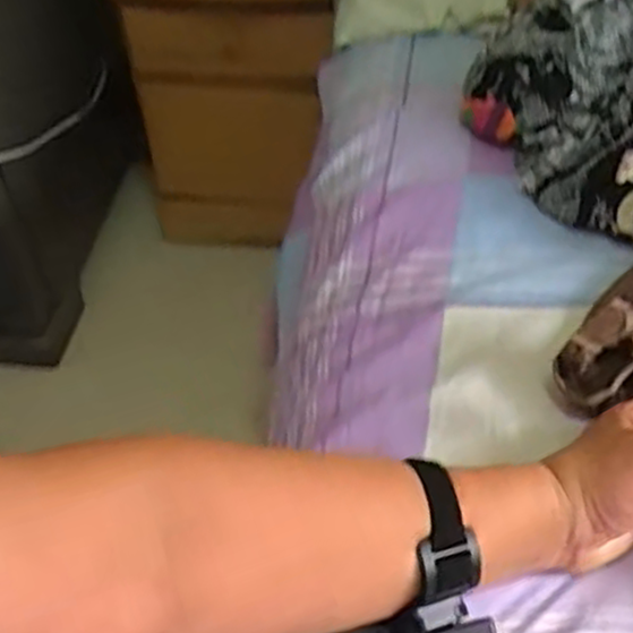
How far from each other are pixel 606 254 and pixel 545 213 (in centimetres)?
6.6

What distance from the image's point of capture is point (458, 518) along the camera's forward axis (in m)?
0.45

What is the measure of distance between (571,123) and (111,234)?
0.95 meters

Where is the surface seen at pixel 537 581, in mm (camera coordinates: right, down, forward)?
(128, 154, 505)

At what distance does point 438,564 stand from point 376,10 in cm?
64.2

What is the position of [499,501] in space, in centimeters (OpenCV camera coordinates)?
(9.9, 10.0, 46.9)

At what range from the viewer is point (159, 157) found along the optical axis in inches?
51.81

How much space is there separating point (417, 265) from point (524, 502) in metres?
0.24

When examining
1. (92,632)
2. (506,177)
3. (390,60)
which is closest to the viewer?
(92,632)

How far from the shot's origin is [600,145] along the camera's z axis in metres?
0.68

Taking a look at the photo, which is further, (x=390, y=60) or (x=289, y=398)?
(x=390, y=60)

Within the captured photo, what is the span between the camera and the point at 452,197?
2.336 feet

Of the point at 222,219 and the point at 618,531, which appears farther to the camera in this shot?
the point at 222,219

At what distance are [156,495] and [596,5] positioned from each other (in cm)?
57.4

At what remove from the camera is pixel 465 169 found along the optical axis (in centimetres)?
72.9

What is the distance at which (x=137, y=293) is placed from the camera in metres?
1.49

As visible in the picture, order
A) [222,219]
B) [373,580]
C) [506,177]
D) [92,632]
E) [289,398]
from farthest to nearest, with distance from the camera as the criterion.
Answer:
[222,219]
[506,177]
[289,398]
[373,580]
[92,632]

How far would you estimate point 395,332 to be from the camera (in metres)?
0.63

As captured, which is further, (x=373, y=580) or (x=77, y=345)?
(x=77, y=345)

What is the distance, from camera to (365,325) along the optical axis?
2.105ft

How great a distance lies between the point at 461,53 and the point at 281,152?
51.1 cm

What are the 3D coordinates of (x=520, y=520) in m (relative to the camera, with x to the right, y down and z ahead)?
(0.111, 0.111, 0.471)

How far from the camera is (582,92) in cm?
68.2
